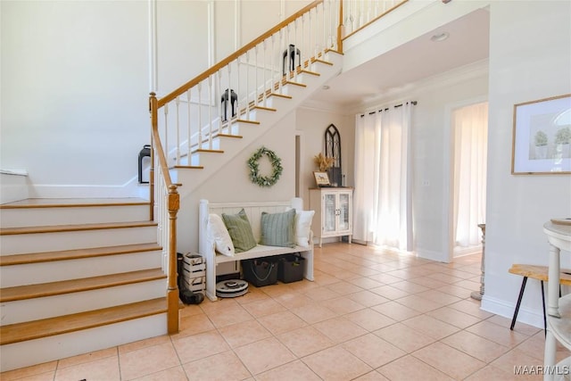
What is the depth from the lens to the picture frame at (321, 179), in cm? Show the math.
Edges: (313, 172), (330, 185)
True size across the view: about 40.0 cm
Size in the image = sqrt((330 - 313)^2 + (185 - 172)^2) = 21 px
Focal length: about 290 px
Depth = focal length * true size / size in the image = 290 * 40.0 / 21 = 552.4 cm
